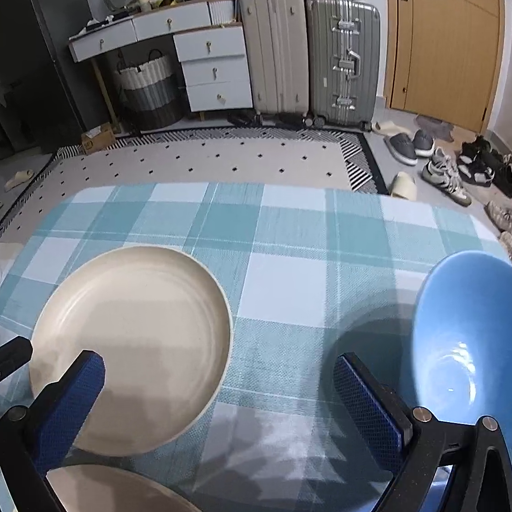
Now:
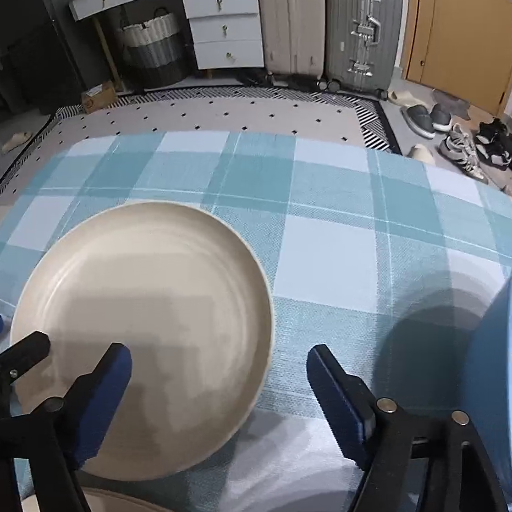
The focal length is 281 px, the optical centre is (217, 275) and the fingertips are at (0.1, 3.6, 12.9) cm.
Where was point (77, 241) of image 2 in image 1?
[83, 277]
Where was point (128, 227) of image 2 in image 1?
[123, 265]
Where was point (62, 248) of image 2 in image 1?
[71, 283]
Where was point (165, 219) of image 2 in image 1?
[152, 260]
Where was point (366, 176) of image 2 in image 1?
[322, 215]
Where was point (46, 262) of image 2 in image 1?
[58, 294]
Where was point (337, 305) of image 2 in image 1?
[290, 322]
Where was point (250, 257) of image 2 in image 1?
[217, 287]
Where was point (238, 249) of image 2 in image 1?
[209, 282]
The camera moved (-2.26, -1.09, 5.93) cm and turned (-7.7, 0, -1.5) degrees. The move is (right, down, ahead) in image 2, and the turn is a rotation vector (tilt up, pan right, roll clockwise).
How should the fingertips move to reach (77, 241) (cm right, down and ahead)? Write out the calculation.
Same point in image 1: (83, 277)
Lens distortion: too large to triangulate
Estimated depth ≈ 23.1 cm
Right of the camera ≈ -12.8 cm
Down from the camera ≈ -3.1 cm
From the fingertips = (right, down, depth) − fingertips = (-12.8, -3.1, 23.1) − (0.1, 3.6, 12.9) = (-12.9, -6.7, 10.2) cm
Between the fingers? no
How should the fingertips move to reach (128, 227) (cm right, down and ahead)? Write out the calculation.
Same point in image 1: (123, 265)
Lens distortion: small
Without the rotation = (123, 265) rotated by (7.7, 0, 1.5) degrees = (122, 224)
Shift in x = 122 − 128 = -6 px, too small to triangulate
Estimated depth ≈ 23.9 cm
Right of the camera ≈ -8.0 cm
Down from the camera ≈ -4.3 cm
From the fingertips = (right, down, depth) − fingertips = (-8.0, -4.3, 23.9) − (0.1, 3.6, 12.9) = (-8.1, -7.9, 11.0) cm
Between the fingers? no
